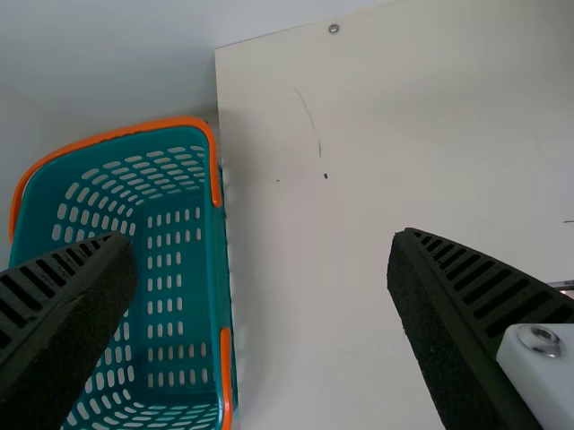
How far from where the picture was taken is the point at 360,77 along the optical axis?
17.19 inches

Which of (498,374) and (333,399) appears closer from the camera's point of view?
(498,374)

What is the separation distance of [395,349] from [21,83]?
2.046 ft

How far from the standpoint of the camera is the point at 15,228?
0.41m

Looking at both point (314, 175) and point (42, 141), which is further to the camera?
point (42, 141)

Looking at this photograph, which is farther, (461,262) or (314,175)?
(314,175)

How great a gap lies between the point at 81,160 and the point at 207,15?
254 millimetres

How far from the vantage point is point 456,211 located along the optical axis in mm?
367

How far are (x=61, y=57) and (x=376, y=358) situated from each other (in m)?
0.56

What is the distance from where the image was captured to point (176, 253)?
584 mm

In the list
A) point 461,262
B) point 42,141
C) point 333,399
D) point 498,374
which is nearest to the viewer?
point 498,374

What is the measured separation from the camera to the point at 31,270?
88 millimetres

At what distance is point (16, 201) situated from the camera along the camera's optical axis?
0.42 metres

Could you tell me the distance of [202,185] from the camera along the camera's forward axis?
56.9 centimetres

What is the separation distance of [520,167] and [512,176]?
14mm

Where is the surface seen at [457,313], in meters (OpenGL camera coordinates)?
(0.039, -0.024, -0.079)

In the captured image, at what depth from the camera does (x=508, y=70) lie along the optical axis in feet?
1.30

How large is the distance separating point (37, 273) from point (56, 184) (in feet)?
1.47

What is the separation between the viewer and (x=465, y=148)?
383mm

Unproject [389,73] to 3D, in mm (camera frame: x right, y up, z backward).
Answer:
(127, 168, -429)

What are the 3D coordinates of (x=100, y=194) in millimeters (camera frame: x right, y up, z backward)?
(-283, 23, -527)

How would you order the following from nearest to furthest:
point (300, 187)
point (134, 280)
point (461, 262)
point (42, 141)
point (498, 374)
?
1. point (498, 374)
2. point (461, 262)
3. point (134, 280)
4. point (300, 187)
5. point (42, 141)

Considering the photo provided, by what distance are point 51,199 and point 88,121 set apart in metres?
0.22
